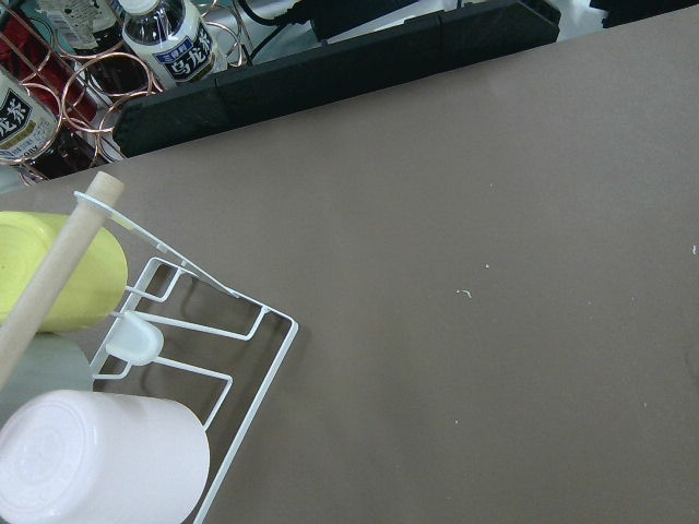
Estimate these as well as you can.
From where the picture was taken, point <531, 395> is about 13.6 in away.
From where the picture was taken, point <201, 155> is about 17.3 in away.
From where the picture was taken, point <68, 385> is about 11.2 in away.
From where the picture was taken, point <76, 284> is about 10.8 in away.
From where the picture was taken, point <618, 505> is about 12.6 in away.
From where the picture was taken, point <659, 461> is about 12.8 in away.
